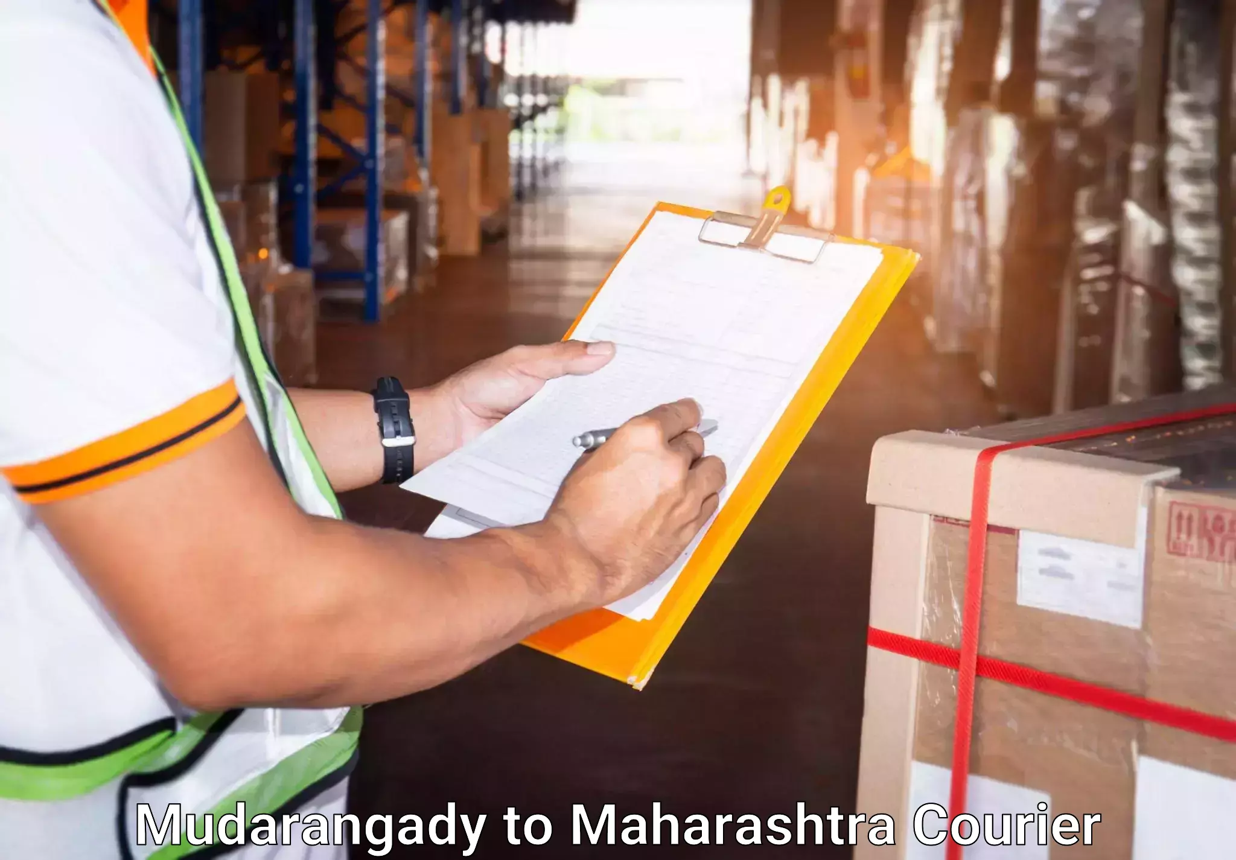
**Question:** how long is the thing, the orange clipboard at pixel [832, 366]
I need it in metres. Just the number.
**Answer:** 0.30

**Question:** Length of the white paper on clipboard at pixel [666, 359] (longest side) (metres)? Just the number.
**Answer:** 0.33

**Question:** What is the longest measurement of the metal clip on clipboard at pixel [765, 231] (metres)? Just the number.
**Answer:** 0.09

